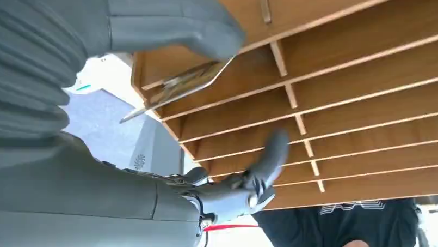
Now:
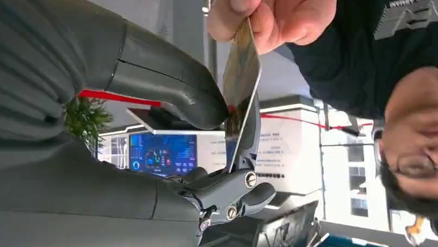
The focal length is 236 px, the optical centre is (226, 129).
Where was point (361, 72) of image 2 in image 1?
[313, 241]
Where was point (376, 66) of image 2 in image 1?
[323, 236]
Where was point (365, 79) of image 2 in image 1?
[317, 246]
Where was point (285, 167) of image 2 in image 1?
out of view
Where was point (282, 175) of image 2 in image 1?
out of view
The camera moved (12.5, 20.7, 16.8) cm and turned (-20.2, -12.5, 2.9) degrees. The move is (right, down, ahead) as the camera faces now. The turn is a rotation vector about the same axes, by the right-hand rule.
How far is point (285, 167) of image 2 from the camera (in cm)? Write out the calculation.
Same point in image 1: out of view, so can't triangulate
Estimated depth ≈ 435.6 cm
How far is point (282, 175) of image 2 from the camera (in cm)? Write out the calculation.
Same point in image 1: out of view, so can't triangulate
Estimated depth ≈ 437.2 cm
